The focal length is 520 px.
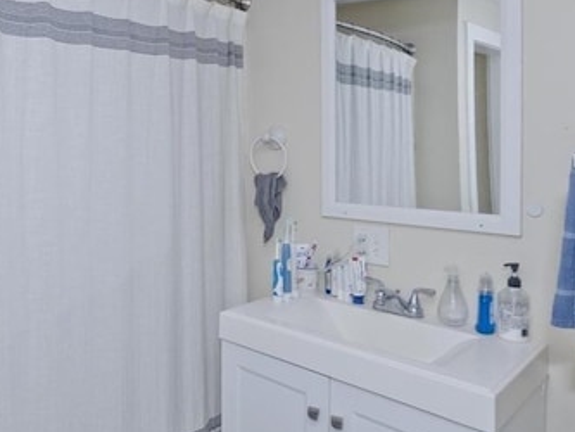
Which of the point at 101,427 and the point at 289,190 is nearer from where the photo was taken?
the point at 101,427

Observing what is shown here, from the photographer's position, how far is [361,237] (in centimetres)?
197

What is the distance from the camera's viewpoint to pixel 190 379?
2.01 m

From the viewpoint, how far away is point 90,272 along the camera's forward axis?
5.27 ft

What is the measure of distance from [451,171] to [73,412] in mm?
1414

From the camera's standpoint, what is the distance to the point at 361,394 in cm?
151

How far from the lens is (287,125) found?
213 centimetres

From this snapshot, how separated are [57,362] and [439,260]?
1246mm

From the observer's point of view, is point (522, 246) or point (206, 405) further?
point (206, 405)

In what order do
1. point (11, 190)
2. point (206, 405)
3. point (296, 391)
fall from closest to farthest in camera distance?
point (11, 190), point (296, 391), point (206, 405)

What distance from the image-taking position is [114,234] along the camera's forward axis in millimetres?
1665

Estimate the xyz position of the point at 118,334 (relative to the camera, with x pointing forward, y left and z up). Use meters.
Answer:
(1.71, 0.57, -0.39)

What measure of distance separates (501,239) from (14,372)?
58.4 inches

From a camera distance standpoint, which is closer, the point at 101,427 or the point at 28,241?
the point at 28,241

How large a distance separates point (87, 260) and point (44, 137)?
16.4 inches

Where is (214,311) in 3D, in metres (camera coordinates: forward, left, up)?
(2.12, 0.30, -0.38)

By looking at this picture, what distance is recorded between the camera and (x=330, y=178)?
79.5 inches

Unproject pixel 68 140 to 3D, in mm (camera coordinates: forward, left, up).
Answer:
(1493, 673, 228)

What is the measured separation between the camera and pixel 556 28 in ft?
5.19

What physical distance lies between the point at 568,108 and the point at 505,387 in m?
0.78

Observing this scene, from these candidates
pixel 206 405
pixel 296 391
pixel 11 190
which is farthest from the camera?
pixel 206 405

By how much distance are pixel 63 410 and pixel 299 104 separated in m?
1.38

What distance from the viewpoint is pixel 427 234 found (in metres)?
1.85
